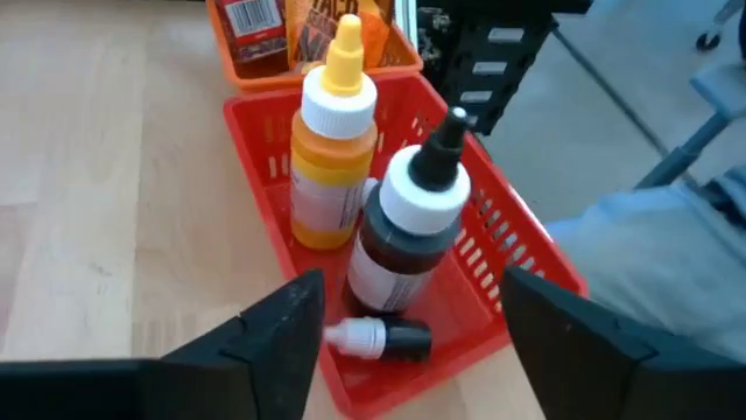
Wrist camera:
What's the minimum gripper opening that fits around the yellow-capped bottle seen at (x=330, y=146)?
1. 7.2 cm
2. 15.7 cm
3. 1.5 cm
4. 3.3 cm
4
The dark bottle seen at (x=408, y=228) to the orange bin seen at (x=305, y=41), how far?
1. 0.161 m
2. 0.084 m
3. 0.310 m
1
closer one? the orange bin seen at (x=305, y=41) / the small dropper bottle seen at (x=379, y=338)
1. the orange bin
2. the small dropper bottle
2
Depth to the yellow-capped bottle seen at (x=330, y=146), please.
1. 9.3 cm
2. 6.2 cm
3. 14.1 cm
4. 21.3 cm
3
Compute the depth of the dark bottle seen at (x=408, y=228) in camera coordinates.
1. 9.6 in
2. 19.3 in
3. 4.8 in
3
